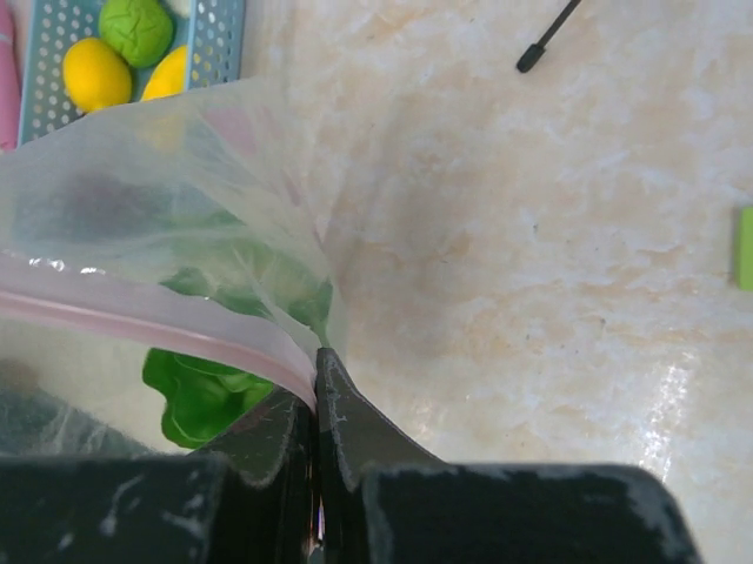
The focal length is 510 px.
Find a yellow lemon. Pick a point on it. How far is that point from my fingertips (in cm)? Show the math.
Where the fingertips would meet: at (316, 355), depth ≈ 14.9 cm
Yellow lemon: at (95, 69), depth ≈ 50.2 cm
Ahead = object depth - fingertip depth = 50.2 - 14.9 = 35.3 cm
Right of the fingertips ≈ -22.9 cm
Down from the fingertips ≈ -23.5 cm
Distance = √(ahead² + right² + down²) = √(35.3² + (-22.9)² + (-23.5)²) = 48.2 cm
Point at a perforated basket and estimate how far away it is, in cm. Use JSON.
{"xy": [213, 61], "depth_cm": 45.6}
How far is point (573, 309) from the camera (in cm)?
37.4
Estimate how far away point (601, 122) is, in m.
0.372
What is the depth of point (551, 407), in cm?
37.6
